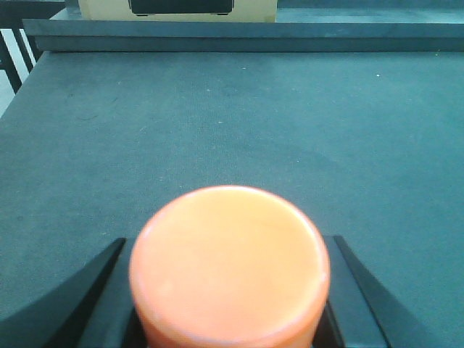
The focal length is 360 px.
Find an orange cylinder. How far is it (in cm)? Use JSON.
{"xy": [229, 268], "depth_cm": 8.3}
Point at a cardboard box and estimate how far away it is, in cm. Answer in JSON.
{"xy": [98, 10], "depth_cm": 80.5}
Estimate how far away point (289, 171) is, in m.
0.590
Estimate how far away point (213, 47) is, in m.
0.860
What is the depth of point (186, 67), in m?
0.836
